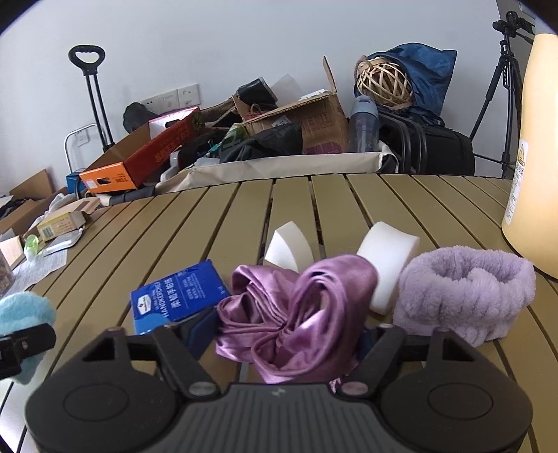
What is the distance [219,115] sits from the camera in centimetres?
77.3

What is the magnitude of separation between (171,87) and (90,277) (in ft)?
2.927

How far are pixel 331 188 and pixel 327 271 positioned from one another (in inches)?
11.52

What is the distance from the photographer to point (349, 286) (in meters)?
0.105

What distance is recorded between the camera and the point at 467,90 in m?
0.697

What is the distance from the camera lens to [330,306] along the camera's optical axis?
10.6 centimetres

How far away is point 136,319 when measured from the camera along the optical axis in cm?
16.3

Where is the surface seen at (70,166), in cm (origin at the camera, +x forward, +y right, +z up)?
(94.5, -106.7, 43.2)

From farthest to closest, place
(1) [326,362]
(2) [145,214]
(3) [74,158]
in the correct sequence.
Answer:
(3) [74,158] > (2) [145,214] > (1) [326,362]

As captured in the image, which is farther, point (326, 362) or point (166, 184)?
point (166, 184)

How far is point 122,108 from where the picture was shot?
32.78 inches

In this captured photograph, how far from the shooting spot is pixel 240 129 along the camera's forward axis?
0.608 metres

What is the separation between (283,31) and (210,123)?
44.5cm

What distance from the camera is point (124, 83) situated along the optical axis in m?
0.773

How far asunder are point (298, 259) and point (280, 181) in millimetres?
243

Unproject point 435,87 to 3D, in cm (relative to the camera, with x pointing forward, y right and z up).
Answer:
(58.6, 48.6, 51.5)

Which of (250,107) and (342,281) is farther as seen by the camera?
(250,107)

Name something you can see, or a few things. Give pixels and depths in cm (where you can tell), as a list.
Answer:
- crumpled purple satin cloth [314, 296]
- blue handkerchief pack [178, 300]: 17.4 cm
- cream jug [533, 156]
- lilac fluffy band [467, 296]
